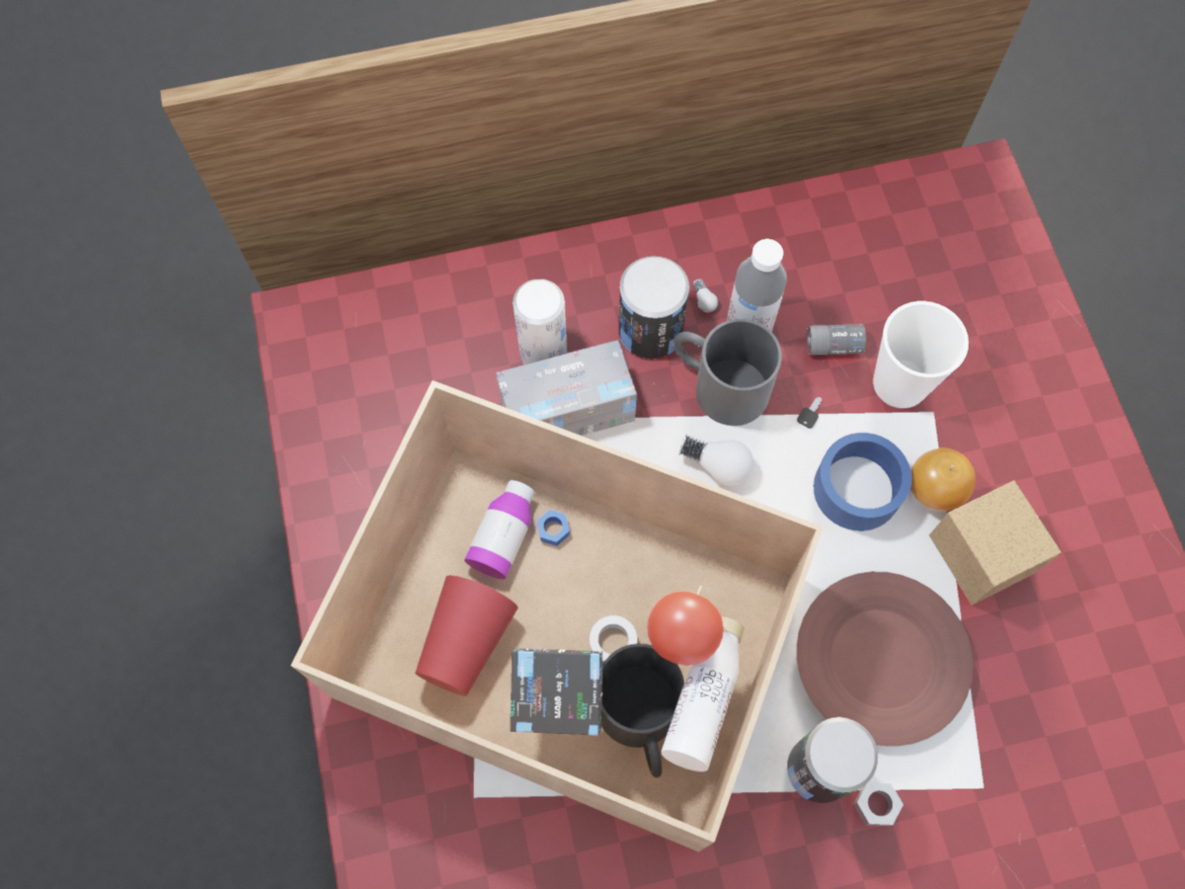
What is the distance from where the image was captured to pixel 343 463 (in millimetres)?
1311

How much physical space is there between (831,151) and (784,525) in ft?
2.092

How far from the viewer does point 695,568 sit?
1.262 m

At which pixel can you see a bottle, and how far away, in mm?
[759,285], 1239 mm

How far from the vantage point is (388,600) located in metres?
1.251

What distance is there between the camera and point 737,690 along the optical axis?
1214 mm

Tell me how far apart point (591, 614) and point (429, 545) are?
0.189 meters

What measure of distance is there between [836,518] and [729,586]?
136 mm

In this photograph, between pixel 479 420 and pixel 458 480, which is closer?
pixel 479 420

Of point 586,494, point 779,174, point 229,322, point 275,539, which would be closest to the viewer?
point 586,494

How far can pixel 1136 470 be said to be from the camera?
4.274 ft

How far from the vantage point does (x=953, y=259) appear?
4.596 ft

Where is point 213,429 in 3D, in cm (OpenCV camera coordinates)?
(-69.5, -2.8, 218.1)

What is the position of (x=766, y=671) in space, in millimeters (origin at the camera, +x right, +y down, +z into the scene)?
(155, 202, 1059)

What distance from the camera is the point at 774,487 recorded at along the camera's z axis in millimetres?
1298

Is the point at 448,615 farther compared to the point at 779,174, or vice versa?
the point at 779,174

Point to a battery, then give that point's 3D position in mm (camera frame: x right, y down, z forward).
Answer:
(835, 339), at (272, -118, 1328)

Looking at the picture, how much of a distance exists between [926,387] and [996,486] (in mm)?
142

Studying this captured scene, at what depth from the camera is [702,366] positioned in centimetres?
125.8
